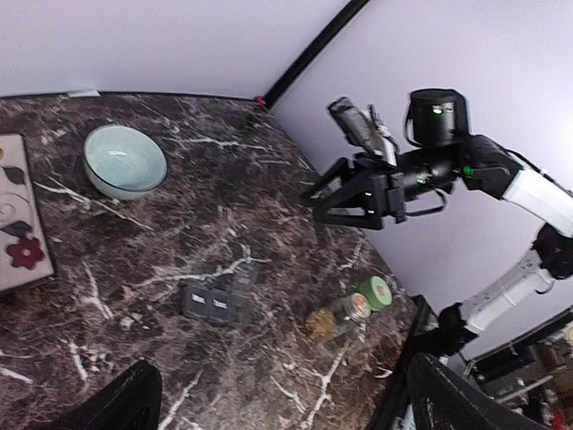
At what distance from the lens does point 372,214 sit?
32.3 centimetres

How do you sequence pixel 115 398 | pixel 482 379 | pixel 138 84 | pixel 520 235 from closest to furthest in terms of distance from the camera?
pixel 115 398
pixel 138 84
pixel 520 235
pixel 482 379

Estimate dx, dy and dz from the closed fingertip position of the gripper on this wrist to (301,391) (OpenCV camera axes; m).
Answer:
(0.028, 0.186, 0.283)

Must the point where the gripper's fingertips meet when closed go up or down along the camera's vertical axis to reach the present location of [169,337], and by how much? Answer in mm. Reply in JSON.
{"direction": "down", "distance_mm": 78}

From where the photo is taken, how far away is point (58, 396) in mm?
189

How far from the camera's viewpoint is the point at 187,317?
335 millimetres

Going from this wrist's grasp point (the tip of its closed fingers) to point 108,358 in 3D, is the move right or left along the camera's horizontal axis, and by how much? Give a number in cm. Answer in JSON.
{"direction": "left", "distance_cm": 16.7}

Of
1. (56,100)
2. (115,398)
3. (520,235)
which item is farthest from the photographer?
(520,235)

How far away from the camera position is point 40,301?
8.86 inches

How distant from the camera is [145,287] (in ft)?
1.05

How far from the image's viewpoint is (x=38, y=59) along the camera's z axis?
322mm

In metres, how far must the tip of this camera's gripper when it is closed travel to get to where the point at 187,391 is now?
0.25

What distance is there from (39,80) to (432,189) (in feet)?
1.97

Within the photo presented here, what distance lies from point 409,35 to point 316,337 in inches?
29.39

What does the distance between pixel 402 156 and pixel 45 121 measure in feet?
1.55

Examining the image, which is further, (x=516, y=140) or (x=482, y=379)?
(x=482, y=379)

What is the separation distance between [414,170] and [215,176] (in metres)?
0.32

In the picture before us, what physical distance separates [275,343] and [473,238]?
58.9 cm

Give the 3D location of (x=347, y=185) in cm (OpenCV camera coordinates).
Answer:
(7.3, -3.2, 31.9)

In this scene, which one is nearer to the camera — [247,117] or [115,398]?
[115,398]

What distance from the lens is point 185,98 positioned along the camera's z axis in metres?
0.58

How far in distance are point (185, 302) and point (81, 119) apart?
0.995 ft

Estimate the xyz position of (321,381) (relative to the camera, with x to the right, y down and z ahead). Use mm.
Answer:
(64, 243, 407)

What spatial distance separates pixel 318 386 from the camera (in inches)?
15.65

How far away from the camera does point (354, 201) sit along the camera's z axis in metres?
0.32

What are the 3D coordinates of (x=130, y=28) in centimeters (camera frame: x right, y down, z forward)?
(-24.5, -30.9, 39.9)

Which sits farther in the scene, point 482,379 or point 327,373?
point 482,379
